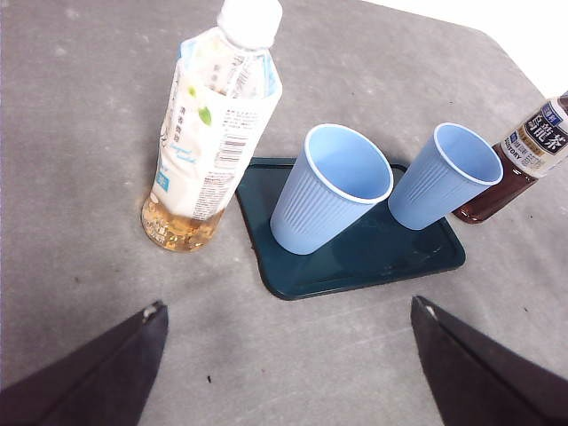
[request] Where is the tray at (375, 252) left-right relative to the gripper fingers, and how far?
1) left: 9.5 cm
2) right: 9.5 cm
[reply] 2
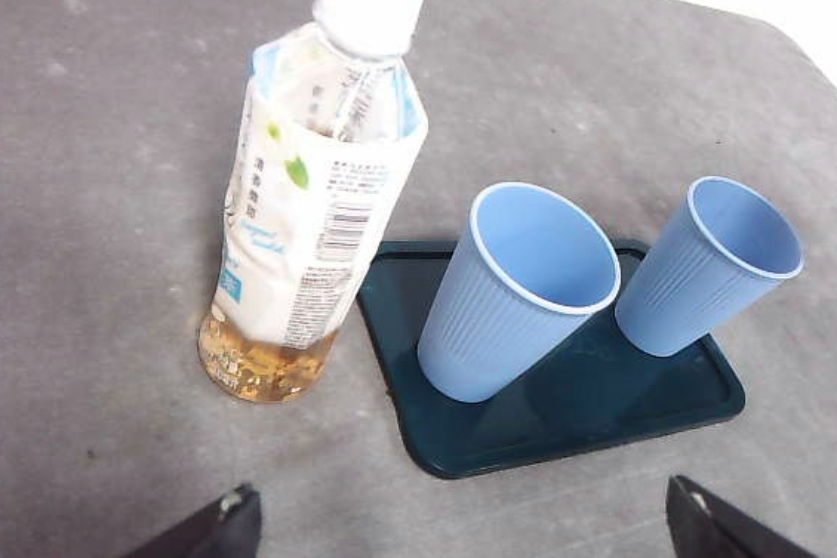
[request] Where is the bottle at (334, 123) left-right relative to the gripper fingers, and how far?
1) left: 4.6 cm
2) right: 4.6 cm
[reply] 1
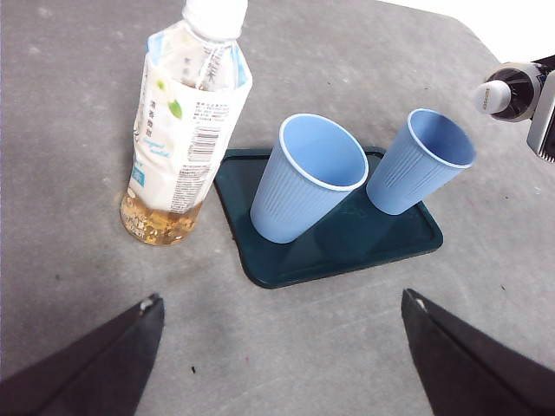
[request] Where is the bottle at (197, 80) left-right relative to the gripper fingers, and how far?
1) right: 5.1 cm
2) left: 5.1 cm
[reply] 2
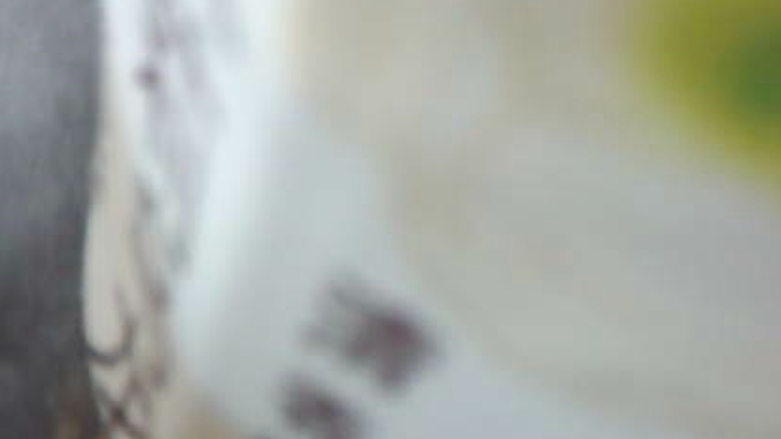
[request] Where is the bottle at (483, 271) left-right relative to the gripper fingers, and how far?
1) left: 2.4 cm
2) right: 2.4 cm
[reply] 2
